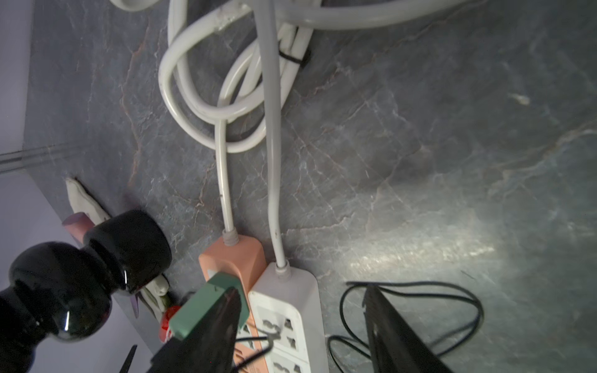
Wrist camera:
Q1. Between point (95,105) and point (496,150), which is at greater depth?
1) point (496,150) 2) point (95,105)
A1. 2

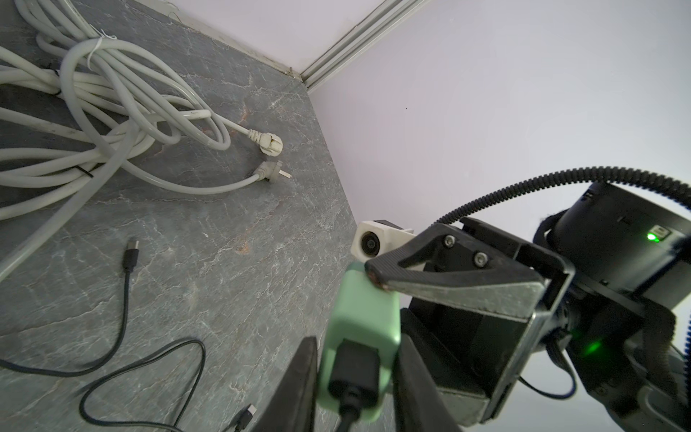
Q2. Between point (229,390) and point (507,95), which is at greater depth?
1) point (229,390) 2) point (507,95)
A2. 2

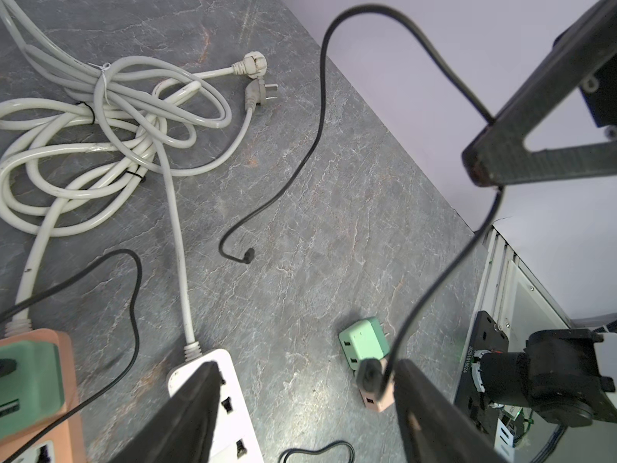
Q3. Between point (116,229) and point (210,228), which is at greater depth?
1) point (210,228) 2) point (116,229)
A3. 1

